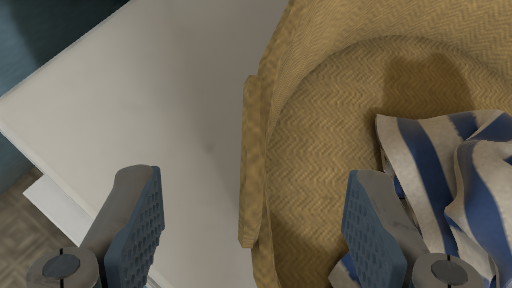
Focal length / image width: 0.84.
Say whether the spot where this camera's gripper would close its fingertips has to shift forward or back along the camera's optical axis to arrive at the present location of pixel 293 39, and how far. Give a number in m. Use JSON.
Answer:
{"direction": "forward", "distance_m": 0.138}

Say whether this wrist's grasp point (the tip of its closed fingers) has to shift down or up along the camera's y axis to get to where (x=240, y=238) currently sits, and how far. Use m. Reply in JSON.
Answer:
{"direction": "down", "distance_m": 0.023}

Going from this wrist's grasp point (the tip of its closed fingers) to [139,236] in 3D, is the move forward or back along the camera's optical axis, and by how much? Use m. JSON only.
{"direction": "back", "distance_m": 0.020}

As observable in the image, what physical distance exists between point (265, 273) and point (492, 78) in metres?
0.381

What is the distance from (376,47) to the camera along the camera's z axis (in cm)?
43.1

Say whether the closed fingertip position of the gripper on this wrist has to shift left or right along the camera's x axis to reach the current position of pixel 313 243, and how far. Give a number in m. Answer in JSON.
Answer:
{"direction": "right", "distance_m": 0.050}

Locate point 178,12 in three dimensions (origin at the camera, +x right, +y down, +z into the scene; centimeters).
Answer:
(-6.9, -11.8, 38.6)

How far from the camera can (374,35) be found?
16.86 inches

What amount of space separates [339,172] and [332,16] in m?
0.137

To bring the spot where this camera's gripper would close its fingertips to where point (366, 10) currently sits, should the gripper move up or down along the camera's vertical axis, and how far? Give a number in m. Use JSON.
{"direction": "up", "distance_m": 0.141}

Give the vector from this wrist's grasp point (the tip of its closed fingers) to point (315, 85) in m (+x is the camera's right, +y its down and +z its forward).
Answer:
(0.056, -0.078, 0.268)

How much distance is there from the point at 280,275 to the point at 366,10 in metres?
0.240

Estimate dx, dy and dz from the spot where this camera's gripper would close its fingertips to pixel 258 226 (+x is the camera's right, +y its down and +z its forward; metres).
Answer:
(0.002, 0.013, 0.056)

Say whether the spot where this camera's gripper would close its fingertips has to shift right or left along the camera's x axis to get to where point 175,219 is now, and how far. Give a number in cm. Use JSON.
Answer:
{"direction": "left", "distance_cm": 6.5}

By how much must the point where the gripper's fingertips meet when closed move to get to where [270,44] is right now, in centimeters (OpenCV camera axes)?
(0.9, -8.0, 11.0)

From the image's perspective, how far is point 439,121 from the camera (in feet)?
1.262

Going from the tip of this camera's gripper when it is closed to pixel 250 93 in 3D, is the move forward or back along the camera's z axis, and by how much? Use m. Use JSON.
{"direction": "forward", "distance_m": 0.053}

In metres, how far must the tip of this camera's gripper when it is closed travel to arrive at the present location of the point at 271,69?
0.122

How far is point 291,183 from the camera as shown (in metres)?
0.375

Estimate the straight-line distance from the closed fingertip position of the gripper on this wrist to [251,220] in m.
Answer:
0.049
